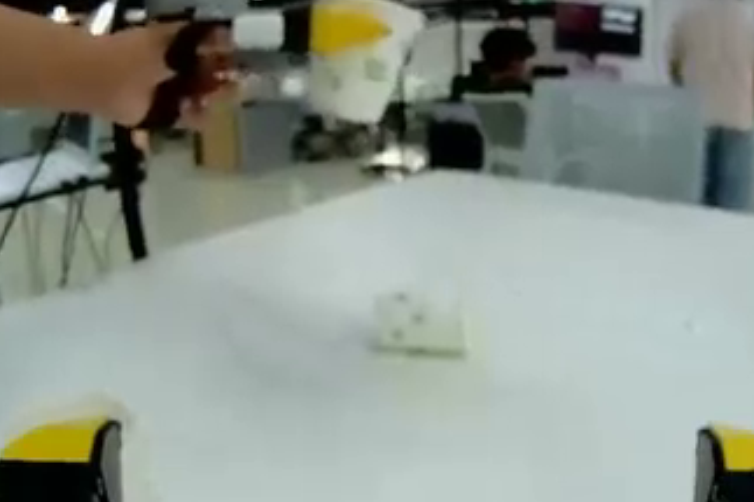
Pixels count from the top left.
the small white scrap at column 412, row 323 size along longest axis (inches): 3.1
